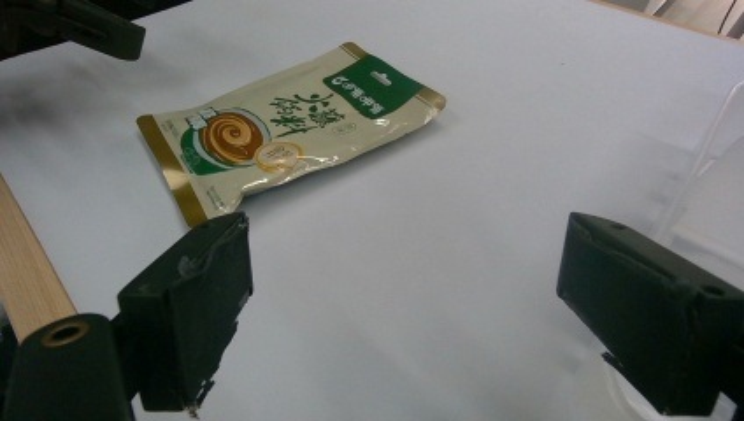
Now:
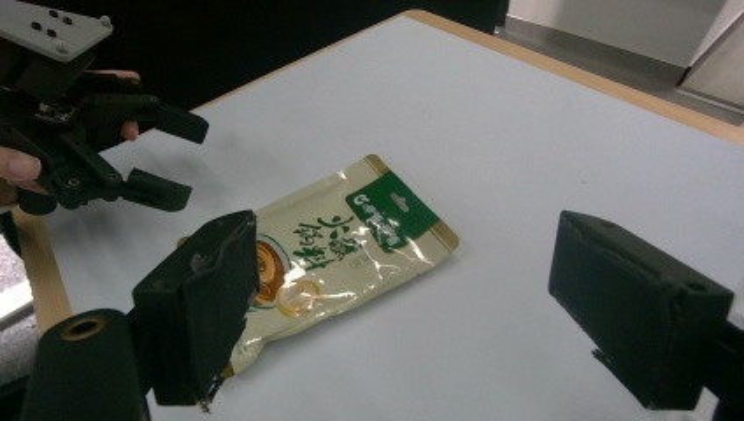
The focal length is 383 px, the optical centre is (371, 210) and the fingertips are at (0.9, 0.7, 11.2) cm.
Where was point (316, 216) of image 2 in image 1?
[293, 93]
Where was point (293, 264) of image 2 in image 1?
[271, 129]
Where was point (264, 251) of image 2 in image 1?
[238, 121]
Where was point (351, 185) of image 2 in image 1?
[328, 69]
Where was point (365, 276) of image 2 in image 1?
[350, 140]
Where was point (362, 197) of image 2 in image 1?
[340, 78]
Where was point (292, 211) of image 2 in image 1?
[267, 90]
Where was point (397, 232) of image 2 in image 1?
[380, 103]
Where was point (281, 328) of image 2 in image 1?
[261, 183]
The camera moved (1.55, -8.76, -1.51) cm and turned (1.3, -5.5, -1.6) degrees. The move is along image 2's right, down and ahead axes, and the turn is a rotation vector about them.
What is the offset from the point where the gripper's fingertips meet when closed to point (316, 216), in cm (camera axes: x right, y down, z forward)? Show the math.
Match in image 1: (293, 93)
Lens distortion: small
With the camera's turn undone = (293, 93) rotated by (-1.3, 5.5, 1.6) degrees = (334, 102)
Parallax in y = 102 - 216 = -114 px
Pixels from centre = 102 - 210 = -108 px
Depth = (focal length × move down - pixels from centre × move ahead) / parallax = (383 × (-8.76) - (-108) × (-1.51)) / (-114) = (-3355.08 - 163.08) / (-114) = -3518.16 / (-114) = 30.9 cm
Right of the camera = (x - centre x) × depth / focal length = (316 - 371) × 30.9 / 383 = -4.4 cm
Down from the camera = (y - centre y) × depth / focal length = (216 - 210) × 30.9 / 383 = 0.5 cm
Offset = (right, down, depth) - fingertips = (-4.4, 0.5, 30.9) - (0.9, 0.7, 11.2) = (-5.3, -0.2, 19.7) cm
Between the fingers? no
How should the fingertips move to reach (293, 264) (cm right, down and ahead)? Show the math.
Match in image 1: (271, 129)
Lens distortion: small
With the camera's turn undone = (271, 129) rotated by (-1.3, 5.5, 1.6) degrees = (312, 137)
Parallax in y = 137 - 264 = -127 px
Pixels from centre = 137 - 210 = -73 px
Depth = (focal length × move down - pixels from centre × move ahead) / parallax = (383 × (-8.76) - (-73) × (-1.51)) / (-127) = (-3355.08 - 110.23) / (-127) = -3465.31 / (-127) = 27.3 cm
Right of the camera = (x - centre x) × depth / focal length = (293 - 371) × 27.3 / 383 = -5.6 cm
Down from the camera = (y - centre y) × depth / focal length = (264 - 210) × 27.3 / 383 = 3.8 cm
Offset = (right, down, depth) - fingertips = (-5.6, 3.8, 27.3) - (0.9, 0.7, 11.2) = (-6.5, 3.1, 16.1) cm
Between the fingers? no
